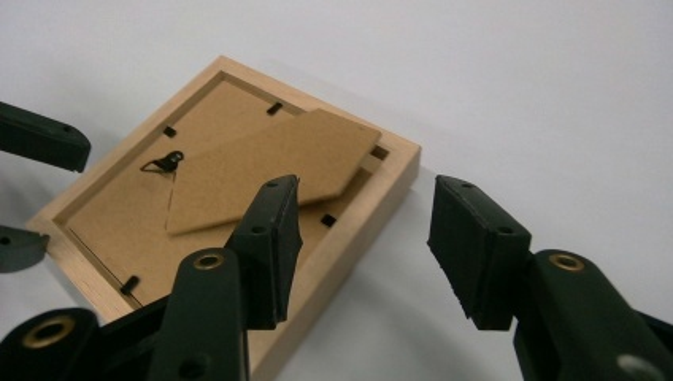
[INFO] how much farther the white table at column 515, row 81 is than the brown fibreboard backing at column 119, row 215: 4.4 centimeters
[INFO] greater camera distance (point column 211, row 67, point column 276, row 153): point column 211, row 67
[INFO] point column 219, row 238 camera distance: 13.3 centimeters
[INFO] spatial distance the white table at column 515, row 81 to the brown fibreboard backing at column 119, row 215: 20.9 centimeters
[INFO] range to point column 610, row 304: 5.4 centimeters
[INFO] line length point column 642, row 100 to point column 211, row 67: 22.2 centimeters
